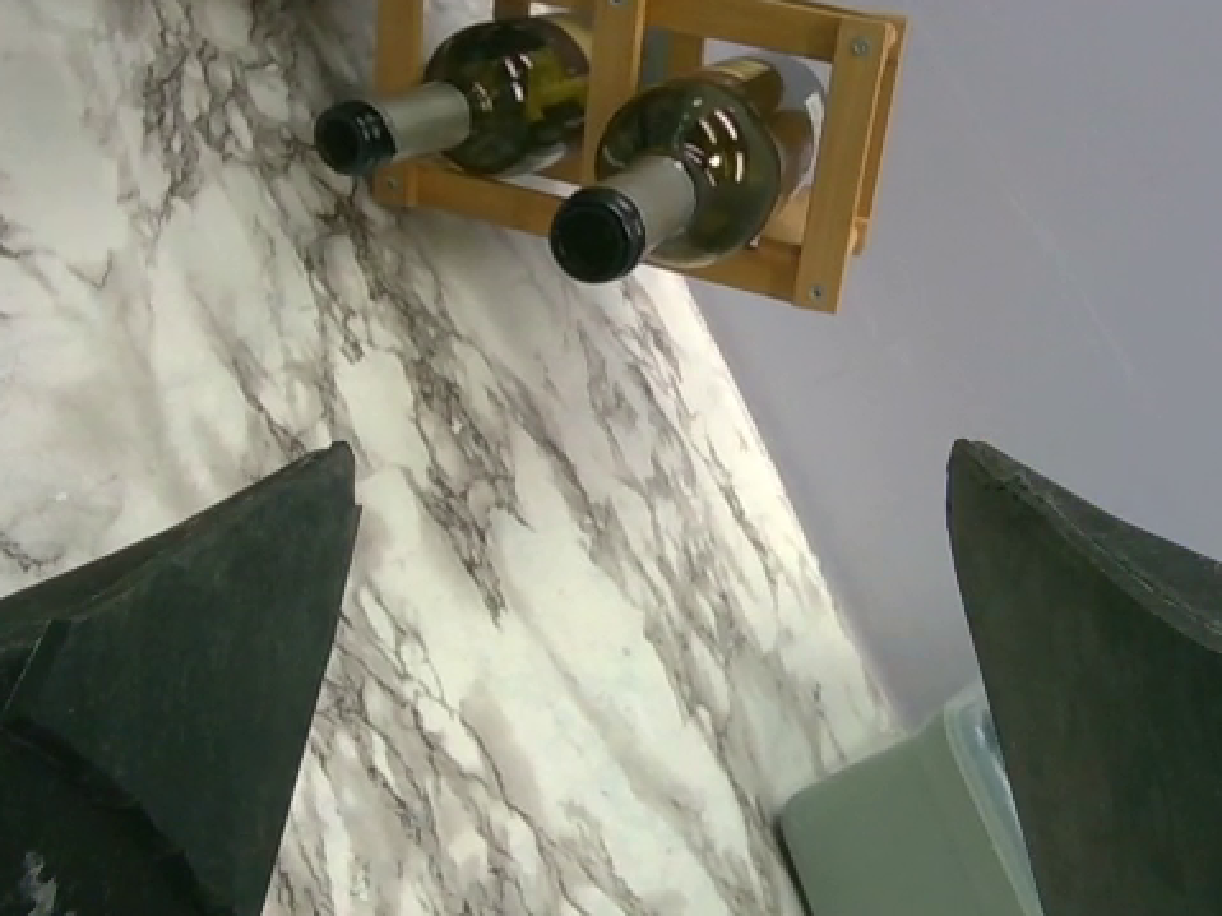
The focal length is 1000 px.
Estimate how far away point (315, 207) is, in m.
0.446
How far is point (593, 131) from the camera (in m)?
0.439
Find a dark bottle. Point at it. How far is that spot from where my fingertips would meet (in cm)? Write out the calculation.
Where the fingertips would meet: pixel (647, 470), depth: about 14.9 cm
Dark bottle: pixel (501, 103), depth: about 45.2 cm
Forward = object depth - fingertip depth = 45.2 - 14.9 = 30.3 cm
Right of the fingertips: about -7.8 cm
Down from the fingertips: about -12.6 cm
Total distance = sqrt(forward^2 + right^2 + down^2) = sqrt(30.3^2 + (-7.8)^2 + (-12.6)^2) = 33.7 cm
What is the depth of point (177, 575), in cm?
9.8
